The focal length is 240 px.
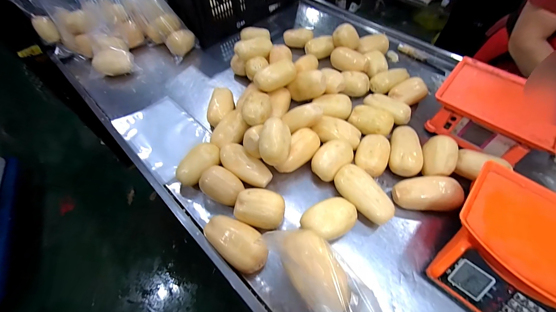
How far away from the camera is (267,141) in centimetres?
55.8

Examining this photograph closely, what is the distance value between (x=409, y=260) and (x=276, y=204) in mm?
324

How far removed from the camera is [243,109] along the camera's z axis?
2.176ft

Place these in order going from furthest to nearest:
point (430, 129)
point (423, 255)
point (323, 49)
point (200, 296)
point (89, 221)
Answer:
point (89, 221) > point (200, 296) > point (323, 49) > point (430, 129) > point (423, 255)

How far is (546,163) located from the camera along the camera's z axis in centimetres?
68.8

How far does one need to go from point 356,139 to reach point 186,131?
0.519 metres

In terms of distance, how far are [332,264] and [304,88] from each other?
50.5 cm

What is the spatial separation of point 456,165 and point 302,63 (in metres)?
0.550

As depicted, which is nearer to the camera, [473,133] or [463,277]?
[463,277]

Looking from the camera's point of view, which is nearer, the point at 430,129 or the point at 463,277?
the point at 463,277

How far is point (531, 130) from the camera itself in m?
0.601

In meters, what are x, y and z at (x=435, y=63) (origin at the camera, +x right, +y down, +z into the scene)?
(0.600, -0.352, 0.924)

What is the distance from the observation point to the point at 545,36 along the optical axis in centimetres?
69.5

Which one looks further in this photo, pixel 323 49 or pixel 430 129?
pixel 323 49

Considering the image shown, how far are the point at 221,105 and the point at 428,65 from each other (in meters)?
0.786

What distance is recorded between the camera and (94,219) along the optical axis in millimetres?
1429

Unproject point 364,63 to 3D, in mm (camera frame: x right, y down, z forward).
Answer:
(294, -314, 821)

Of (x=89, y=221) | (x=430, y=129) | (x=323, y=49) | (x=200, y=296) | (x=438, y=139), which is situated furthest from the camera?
(x=89, y=221)

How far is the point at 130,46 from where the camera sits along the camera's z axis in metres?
0.930

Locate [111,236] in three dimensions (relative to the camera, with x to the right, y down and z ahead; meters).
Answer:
(-0.958, 0.462, 1.395)

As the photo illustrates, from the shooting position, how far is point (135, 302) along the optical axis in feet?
3.883

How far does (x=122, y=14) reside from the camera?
89.4 centimetres

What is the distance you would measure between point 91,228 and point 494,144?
1.881 m
